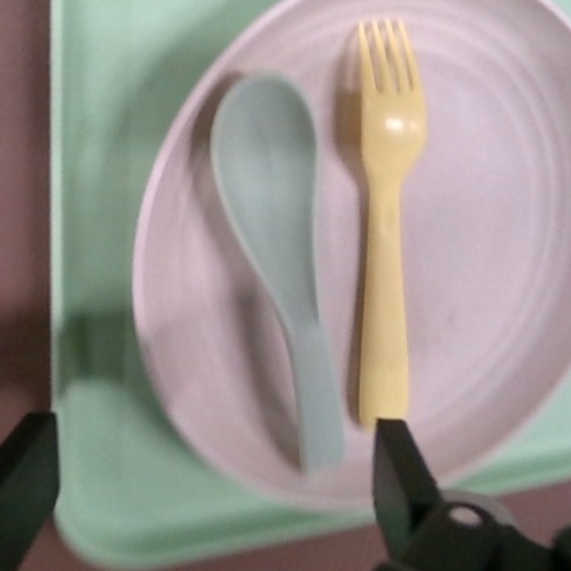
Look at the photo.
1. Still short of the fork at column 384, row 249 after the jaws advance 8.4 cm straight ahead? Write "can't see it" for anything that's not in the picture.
No.
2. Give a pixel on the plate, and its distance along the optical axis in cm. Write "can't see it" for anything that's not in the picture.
column 527, row 217, 25.8 cm
